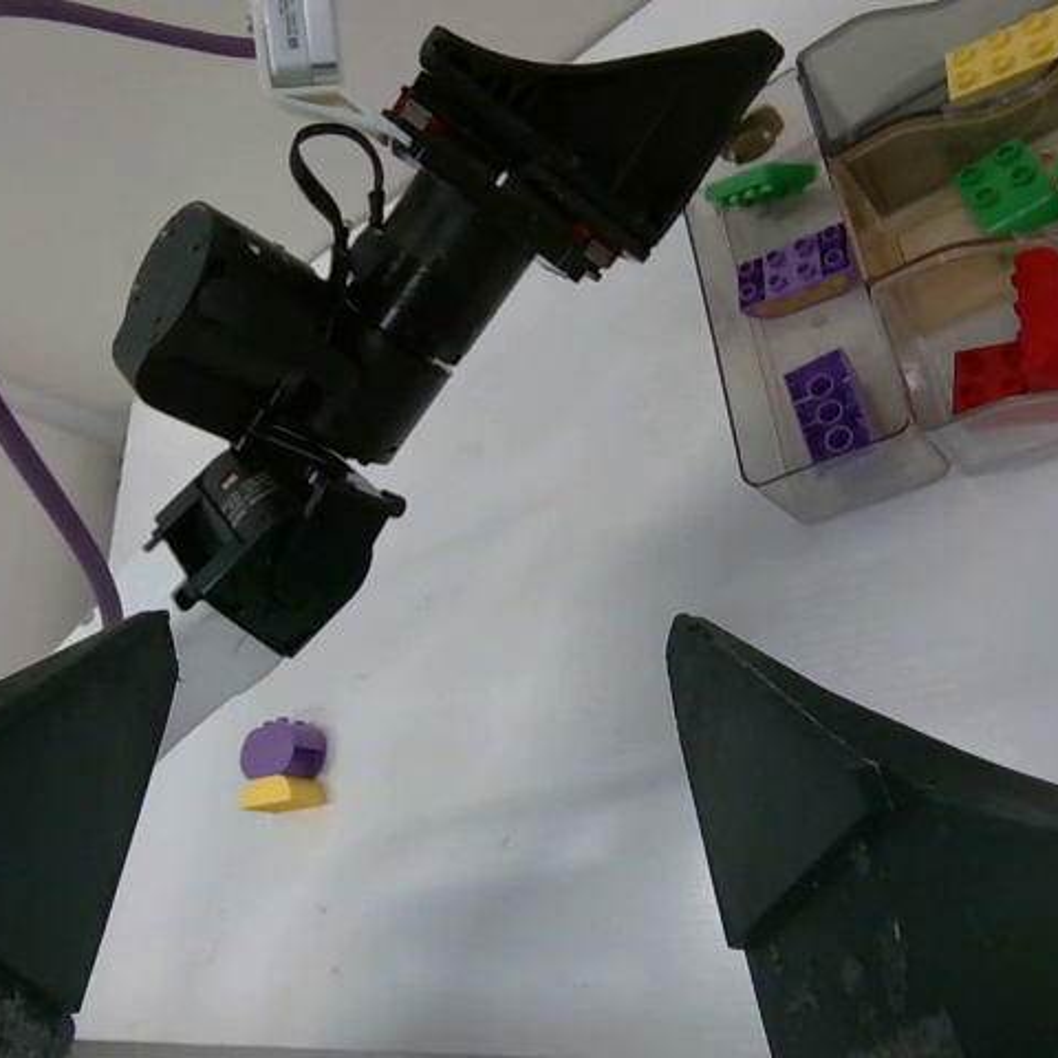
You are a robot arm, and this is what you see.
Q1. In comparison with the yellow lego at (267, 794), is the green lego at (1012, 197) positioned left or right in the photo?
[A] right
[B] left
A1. [A]

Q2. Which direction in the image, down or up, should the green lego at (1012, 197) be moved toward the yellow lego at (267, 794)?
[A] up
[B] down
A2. [B]

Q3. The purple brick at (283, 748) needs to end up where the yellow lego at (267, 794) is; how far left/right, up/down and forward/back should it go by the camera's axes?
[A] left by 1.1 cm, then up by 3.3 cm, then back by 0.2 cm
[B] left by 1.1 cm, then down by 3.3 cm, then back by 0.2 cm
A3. [B]

